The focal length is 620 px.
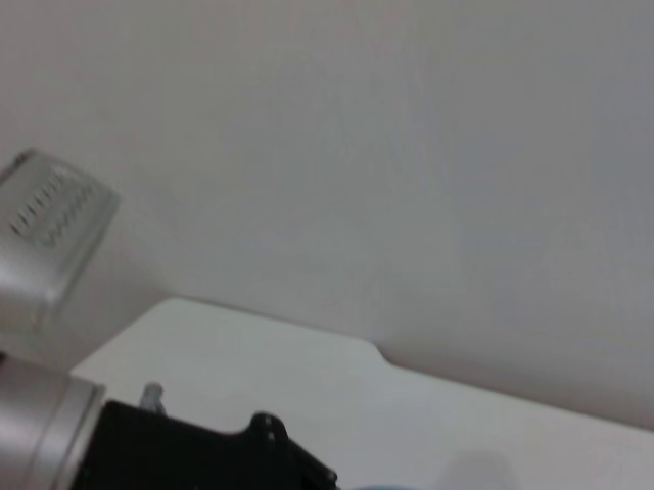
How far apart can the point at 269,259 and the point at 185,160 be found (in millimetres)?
127

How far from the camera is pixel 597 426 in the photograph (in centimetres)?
44.1

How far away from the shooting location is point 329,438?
0.528m

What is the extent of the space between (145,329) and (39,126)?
28.0 centimetres

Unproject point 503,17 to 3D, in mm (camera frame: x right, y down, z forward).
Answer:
(89, -120, 327)

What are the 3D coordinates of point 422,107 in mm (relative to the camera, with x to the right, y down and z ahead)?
(57, -89, 397)

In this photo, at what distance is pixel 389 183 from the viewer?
0.460 m

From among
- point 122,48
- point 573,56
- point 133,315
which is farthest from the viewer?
point 133,315

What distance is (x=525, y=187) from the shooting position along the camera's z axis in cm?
38.7

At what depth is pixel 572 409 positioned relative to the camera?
1.611 feet

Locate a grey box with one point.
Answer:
(46, 218)

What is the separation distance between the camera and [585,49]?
312mm

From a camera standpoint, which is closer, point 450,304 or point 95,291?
point 450,304

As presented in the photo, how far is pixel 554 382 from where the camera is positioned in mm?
485

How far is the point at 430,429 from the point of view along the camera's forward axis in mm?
497

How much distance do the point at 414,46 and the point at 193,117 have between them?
0.252 m

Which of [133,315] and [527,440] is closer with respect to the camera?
[527,440]

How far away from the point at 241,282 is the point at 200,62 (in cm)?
26.1
